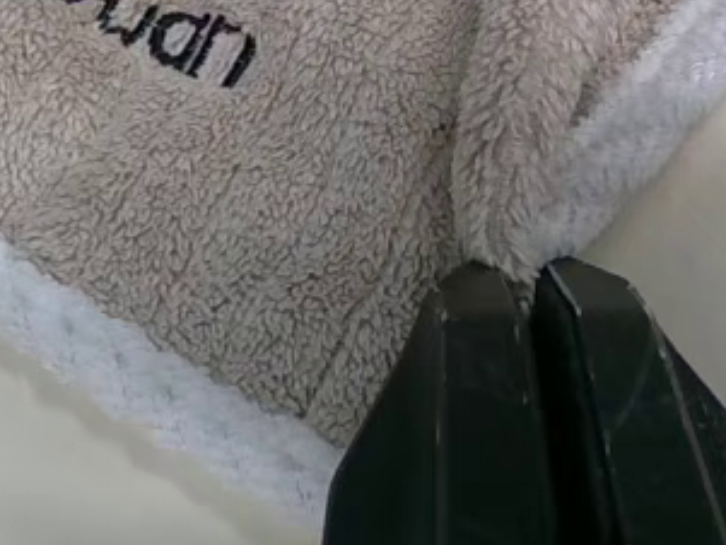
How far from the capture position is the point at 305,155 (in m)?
0.111

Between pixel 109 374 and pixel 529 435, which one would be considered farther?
pixel 109 374

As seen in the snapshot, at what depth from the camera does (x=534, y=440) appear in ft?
0.222

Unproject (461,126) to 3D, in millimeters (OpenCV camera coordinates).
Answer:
(10, -15, 99)

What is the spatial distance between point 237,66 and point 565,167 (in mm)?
45

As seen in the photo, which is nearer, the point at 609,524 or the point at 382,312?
the point at 609,524

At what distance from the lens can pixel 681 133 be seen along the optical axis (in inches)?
3.85

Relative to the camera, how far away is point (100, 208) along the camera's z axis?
4.64 inches

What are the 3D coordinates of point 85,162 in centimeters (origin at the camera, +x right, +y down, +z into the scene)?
(-3.4, -1.4, 12.1)

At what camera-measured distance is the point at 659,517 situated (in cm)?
6.1

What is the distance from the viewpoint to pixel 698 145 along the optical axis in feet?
0.321

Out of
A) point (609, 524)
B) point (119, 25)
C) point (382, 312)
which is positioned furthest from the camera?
point (119, 25)

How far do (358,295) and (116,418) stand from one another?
0.032 meters

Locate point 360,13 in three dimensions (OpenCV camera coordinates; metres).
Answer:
(0.000, -0.031, 0.115)

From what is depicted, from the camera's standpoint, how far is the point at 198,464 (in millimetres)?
106

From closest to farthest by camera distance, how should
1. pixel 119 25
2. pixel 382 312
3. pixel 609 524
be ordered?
pixel 609 524
pixel 382 312
pixel 119 25

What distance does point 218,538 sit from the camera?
0.339 feet

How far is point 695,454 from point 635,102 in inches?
1.72

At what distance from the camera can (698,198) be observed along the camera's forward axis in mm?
97

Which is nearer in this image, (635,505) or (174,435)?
(635,505)

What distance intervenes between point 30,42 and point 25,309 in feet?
0.120
